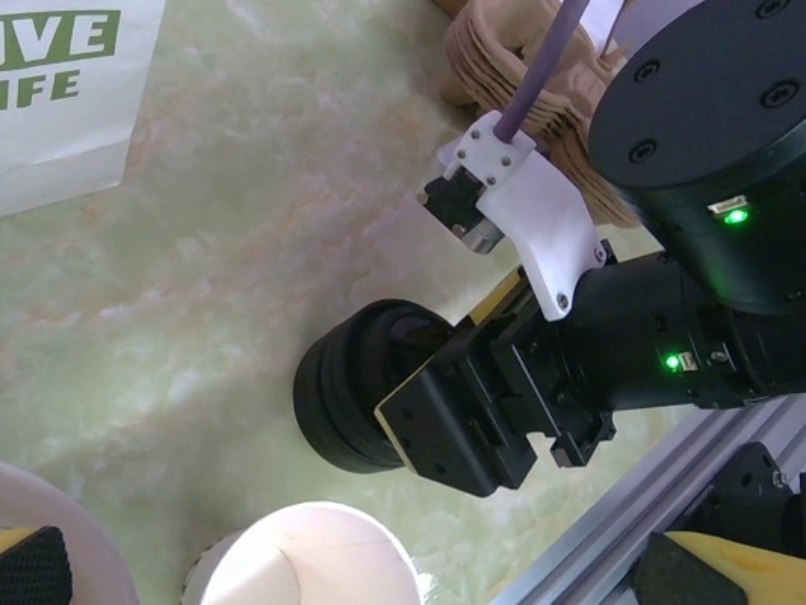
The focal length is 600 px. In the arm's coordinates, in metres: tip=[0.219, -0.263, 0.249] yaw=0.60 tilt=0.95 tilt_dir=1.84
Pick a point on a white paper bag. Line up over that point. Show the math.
White paper bag: pixel (3, 80)
Going straight down, the gripper lands at: (156, 546)
Error right in the picture: about -0.091 m
Error up in the picture: about 0.161 m
Picture right, in the arm's axes = (cos(yaw), sin(yaw)) = (cos(0.60), sin(0.60)) = (0.825, 0.565)
Picture up, in the arm's axes = (-sin(yaw), cos(yaw)) = (-0.565, 0.825)
Move = error right * picture right + error up * picture up = -0.091 * (0.825, 0.565) + 0.161 * (-0.565, 0.825) = (-0.166, 0.081) m
Goal = tip + move = (0.219, -0.263) + (-0.166, 0.081) = (0.053, -0.182) m
Length of the move = sqrt((-0.166)^2 + 0.081^2) = 0.185 m
Lined up before moving (within 0.02 m)? 0.185 >= 0.02, so no
